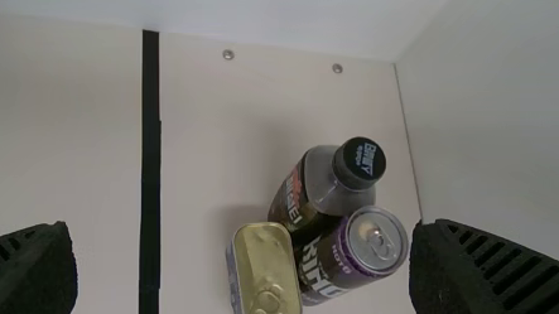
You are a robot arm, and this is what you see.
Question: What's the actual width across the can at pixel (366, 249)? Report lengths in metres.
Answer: 0.050 m

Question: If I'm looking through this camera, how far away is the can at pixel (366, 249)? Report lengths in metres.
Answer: 0.377 m

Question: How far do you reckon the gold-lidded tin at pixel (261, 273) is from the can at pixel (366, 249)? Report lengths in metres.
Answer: 0.115 m

